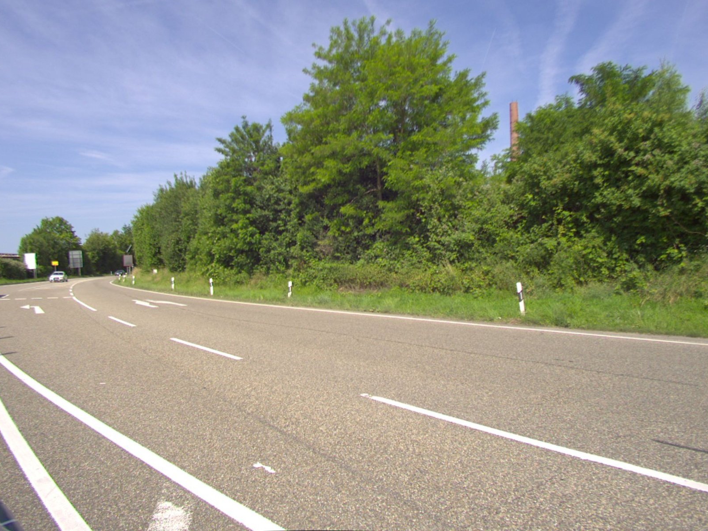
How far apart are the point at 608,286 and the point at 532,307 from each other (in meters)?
2.89

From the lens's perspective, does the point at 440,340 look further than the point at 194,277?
No

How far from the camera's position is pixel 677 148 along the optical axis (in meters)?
12.3

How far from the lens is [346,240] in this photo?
21394 mm

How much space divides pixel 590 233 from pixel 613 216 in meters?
0.95

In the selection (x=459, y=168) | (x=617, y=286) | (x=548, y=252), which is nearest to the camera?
(x=617, y=286)

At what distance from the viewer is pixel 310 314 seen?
1462 cm

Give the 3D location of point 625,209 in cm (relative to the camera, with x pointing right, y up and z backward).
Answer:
(796, 162, -1367)

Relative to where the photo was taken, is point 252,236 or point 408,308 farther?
point 252,236

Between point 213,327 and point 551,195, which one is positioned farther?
point 551,195

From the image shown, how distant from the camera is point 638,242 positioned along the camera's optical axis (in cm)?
1370

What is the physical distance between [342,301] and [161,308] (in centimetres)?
791

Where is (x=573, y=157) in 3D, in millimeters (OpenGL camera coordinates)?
(7145, 3442, -15008)

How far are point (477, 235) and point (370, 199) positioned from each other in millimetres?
6221

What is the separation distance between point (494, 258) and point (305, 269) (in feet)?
32.5

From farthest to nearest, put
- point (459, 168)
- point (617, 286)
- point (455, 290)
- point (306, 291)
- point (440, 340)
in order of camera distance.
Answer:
point (306, 291)
point (459, 168)
point (455, 290)
point (617, 286)
point (440, 340)

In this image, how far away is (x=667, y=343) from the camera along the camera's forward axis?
8635mm

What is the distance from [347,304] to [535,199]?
7.34 m

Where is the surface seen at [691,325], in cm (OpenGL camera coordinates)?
(692, -120, -964)

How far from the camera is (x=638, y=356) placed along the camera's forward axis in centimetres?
735

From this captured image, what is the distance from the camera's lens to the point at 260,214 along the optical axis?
83.2 ft

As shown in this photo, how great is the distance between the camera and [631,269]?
43.1ft

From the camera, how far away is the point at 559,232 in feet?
50.0
